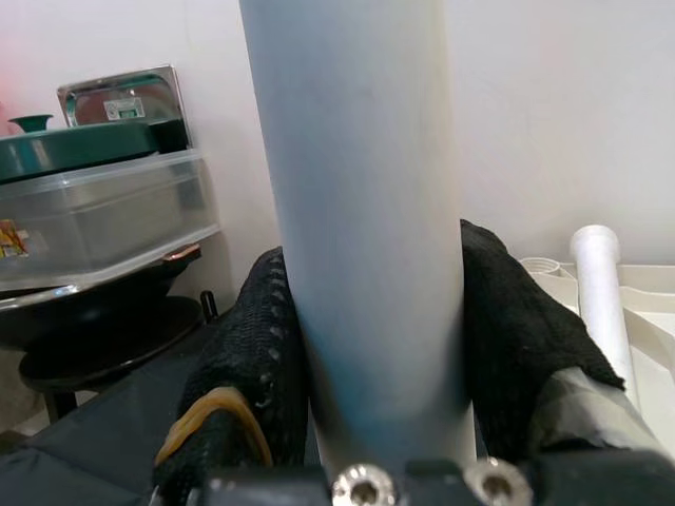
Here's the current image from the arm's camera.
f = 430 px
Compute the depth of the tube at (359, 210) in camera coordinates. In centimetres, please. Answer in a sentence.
From the lens, the tube at (359, 210) is about 6.1 centimetres away.
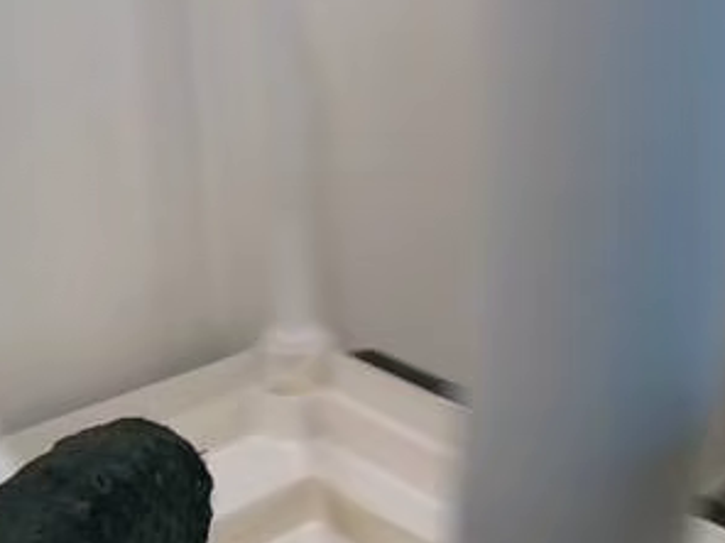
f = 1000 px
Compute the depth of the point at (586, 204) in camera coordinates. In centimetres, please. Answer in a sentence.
From the lens, the point at (586, 204) is about 8.7 centimetres away.
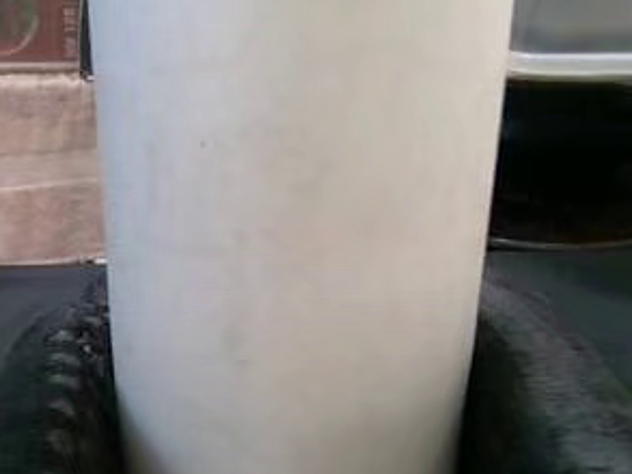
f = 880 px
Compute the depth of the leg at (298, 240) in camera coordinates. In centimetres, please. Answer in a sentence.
From the lens, the leg at (298, 240) is about 6.4 centimetres away.
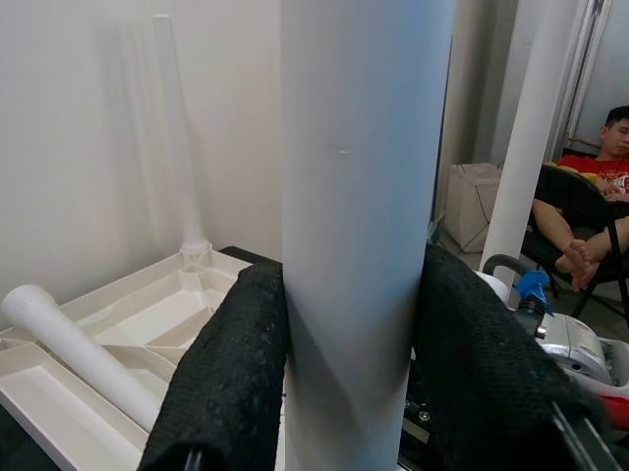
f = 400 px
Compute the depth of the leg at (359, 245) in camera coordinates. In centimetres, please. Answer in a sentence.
From the lens, the leg at (359, 245) is about 7.3 centimetres away.
